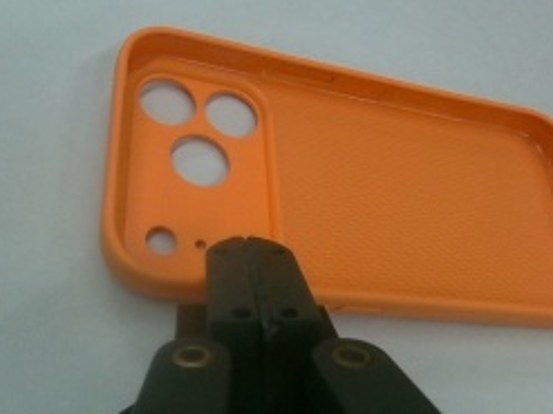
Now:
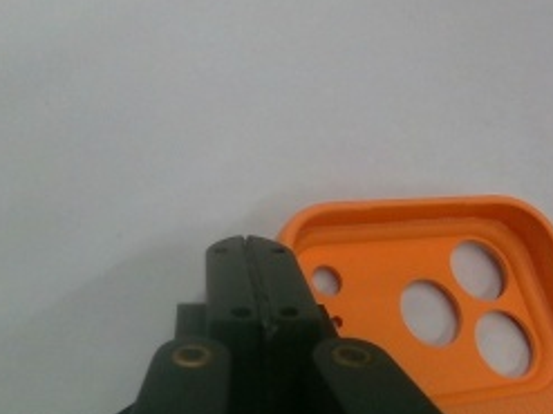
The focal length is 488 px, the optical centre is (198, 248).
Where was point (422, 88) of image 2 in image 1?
out of view
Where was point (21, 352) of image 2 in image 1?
[48, 62]
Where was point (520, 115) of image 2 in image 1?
out of view
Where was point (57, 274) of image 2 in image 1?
[72, 19]
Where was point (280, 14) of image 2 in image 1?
out of view
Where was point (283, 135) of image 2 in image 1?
out of view
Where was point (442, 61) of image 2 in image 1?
out of view
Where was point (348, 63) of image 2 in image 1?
out of view
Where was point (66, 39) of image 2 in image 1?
out of view
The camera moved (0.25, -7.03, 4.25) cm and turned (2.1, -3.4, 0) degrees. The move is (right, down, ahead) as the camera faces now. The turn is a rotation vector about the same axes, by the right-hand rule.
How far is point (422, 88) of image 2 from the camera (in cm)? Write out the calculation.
Match in image 1: out of view, so can't triangulate
Depth ≈ 15.8 cm
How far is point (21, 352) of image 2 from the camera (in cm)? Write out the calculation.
Match in image 1: (48, 62)
Lens distortion: small
Without the rotation = (48, 62) rotated by (-2.1, 3.4, 0) degrees = (81, 85)
Shift in y = 85 − 352 = -267 px
Pixels from centre = 85 − 248 = -163 px
Depth = (focal length × move down − pixels from centre × move ahead) / shift = (488 × (-7.03) − (-163) × 4.25) / (-267) = (-3430.64 − (-692.75)) / (-267) = -2737.89 / (-267) = 10.3 cm
